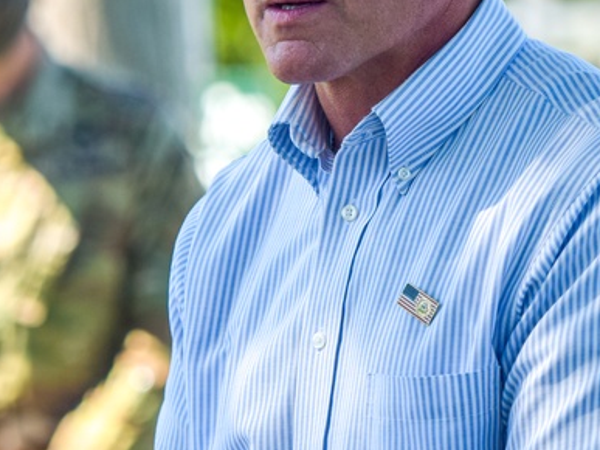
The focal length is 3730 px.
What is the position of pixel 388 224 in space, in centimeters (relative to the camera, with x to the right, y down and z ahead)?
(9, 0, 402)

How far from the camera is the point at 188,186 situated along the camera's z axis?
8.96 m

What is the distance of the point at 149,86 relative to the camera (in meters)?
10.8

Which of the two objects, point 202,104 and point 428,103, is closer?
point 428,103

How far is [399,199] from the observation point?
4.05 meters

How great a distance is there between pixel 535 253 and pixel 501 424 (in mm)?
185

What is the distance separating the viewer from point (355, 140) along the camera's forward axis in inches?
164

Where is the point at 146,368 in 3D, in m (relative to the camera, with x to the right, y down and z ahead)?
(-0.35, 0.33, 8.60)

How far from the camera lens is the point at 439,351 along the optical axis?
3756 millimetres

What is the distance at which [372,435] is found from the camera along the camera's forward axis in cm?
382

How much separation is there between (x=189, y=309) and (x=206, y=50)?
800 centimetres

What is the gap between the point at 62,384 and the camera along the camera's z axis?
28.8ft

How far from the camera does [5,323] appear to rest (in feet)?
28.8

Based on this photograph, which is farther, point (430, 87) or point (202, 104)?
point (202, 104)

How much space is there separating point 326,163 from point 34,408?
4490 millimetres

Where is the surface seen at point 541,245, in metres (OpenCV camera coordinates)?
(0.24, 0.02, 3.67)

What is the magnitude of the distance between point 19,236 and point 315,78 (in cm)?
481

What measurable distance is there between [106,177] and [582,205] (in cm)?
525

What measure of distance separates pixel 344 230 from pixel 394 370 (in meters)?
0.34

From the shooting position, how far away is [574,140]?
378 cm
